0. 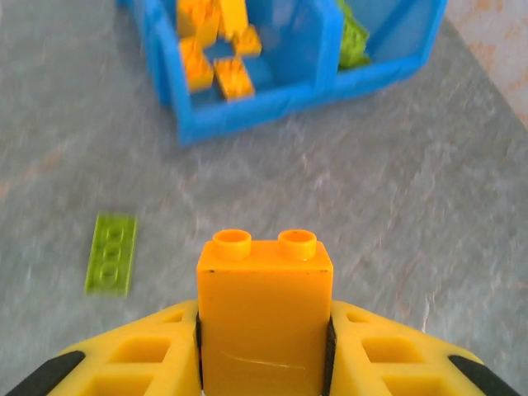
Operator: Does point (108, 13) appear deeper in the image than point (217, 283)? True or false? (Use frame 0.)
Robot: true
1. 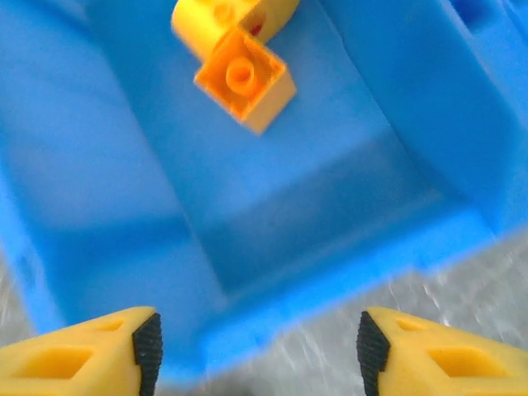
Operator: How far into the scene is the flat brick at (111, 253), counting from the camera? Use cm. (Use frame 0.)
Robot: 26.4 cm
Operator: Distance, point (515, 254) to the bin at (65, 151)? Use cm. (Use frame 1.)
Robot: 21.6 cm
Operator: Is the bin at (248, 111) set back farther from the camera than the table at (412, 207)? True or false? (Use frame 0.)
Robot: false
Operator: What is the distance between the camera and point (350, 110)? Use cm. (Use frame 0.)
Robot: 40.3 cm
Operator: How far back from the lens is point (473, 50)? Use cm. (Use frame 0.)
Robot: 55.6 cm
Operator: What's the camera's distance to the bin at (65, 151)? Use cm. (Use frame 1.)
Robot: 15.1 cm
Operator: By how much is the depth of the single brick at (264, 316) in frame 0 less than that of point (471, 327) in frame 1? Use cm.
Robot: 11.5 cm
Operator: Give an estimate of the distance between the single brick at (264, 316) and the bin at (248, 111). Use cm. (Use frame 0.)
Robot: 25.2 cm
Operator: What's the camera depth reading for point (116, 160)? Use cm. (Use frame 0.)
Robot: 30.9 cm
